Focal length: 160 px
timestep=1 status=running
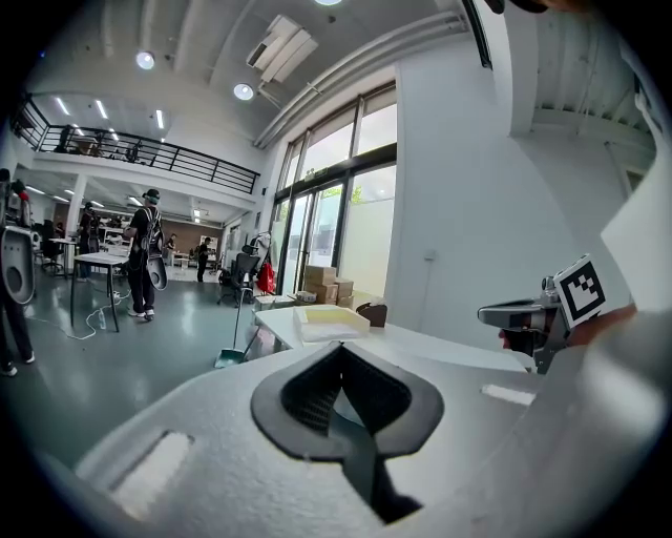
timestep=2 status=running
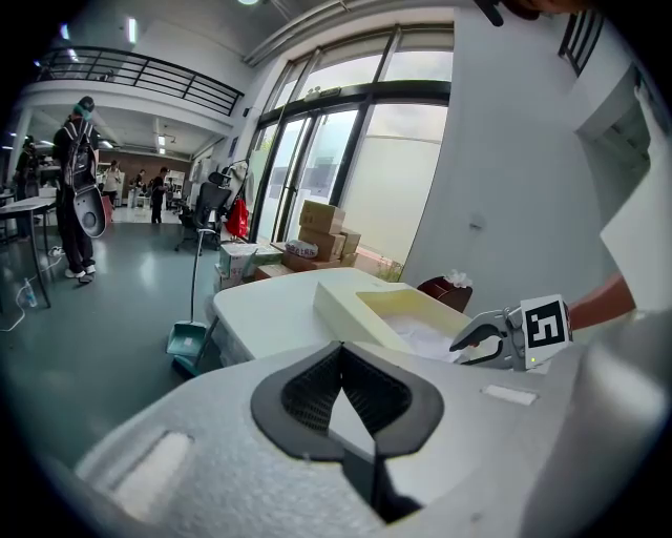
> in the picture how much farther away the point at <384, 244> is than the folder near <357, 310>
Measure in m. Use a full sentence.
The difference in camera distance, the point at <384, 244> minus the folder near <357, 310>, is 1.24 m.
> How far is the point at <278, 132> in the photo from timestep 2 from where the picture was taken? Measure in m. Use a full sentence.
The estimated depth of the point at <278, 132> in the photo from timestep 2 from the camera is 2.08 m.
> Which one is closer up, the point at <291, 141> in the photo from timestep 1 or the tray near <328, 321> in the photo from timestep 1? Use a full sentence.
Out of the point at <291, 141> in the photo from timestep 1 and the tray near <328, 321> in the photo from timestep 1, closest to the camera is the tray near <328, 321> in the photo from timestep 1.
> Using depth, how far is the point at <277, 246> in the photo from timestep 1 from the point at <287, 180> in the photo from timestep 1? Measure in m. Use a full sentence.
The estimated distance from the point at <287, 180> in the photo from timestep 1 to the point at <277, 246> in the photo from timestep 1 is 1.82 m.
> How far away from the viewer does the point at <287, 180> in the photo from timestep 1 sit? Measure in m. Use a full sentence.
The camera's distance to the point at <287, 180> in the photo from timestep 1 comes out to 3.81 m.
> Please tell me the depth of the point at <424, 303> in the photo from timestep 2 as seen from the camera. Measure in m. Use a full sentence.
The picture puts the point at <424, 303> in the photo from timestep 2 at a depth of 0.38 m.
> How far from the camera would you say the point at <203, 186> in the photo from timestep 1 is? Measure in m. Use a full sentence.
The point at <203, 186> in the photo from timestep 1 is at a depth of 3.25 m.
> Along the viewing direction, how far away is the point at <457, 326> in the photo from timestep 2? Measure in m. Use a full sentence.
The camera is separated from the point at <457, 326> in the photo from timestep 2 by 0.32 m.
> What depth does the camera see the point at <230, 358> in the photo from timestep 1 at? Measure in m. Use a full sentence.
Relative to the camera, the point at <230, 358> in the photo from timestep 1 sits at a depth of 1.22 m.
